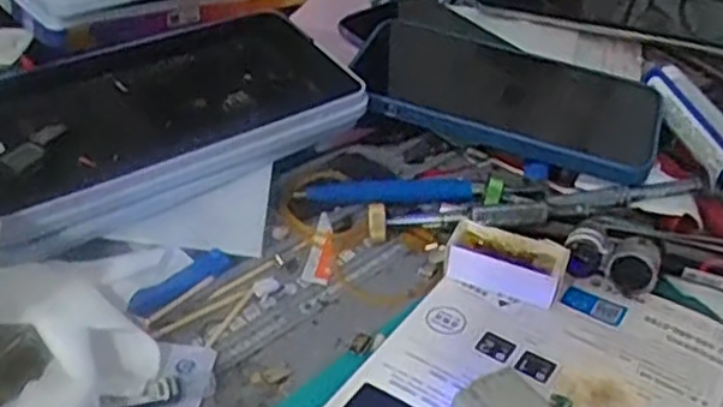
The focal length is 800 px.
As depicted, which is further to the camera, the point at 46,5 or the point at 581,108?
the point at 581,108

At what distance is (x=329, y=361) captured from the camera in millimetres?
314

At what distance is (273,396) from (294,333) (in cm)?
3.4

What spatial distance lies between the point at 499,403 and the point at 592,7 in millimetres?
582

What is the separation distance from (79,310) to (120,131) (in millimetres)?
109

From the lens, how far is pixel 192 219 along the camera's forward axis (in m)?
0.358

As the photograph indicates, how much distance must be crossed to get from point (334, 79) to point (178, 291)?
13.6cm

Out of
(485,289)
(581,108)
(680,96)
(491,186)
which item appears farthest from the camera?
(581,108)

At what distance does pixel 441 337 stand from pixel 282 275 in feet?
0.253

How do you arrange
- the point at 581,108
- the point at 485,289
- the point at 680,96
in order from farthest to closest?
the point at 581,108 > the point at 680,96 > the point at 485,289

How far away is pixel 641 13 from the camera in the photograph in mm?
923

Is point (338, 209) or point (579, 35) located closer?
point (338, 209)

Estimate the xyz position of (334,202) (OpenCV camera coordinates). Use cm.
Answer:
(-1.3, -0.1, 39.3)

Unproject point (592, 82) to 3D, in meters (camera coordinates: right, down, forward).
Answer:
(0.130, -0.068, 0.452)

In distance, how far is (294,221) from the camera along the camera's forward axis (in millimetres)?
376

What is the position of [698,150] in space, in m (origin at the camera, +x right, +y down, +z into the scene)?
(0.177, -0.028, 0.423)

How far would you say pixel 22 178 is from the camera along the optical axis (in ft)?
1.093

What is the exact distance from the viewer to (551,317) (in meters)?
0.325

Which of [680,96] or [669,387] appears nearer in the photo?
[669,387]

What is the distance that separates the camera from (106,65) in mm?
396

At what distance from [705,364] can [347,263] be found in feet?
0.493

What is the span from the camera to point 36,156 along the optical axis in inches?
13.48

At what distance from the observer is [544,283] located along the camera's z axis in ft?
1.055
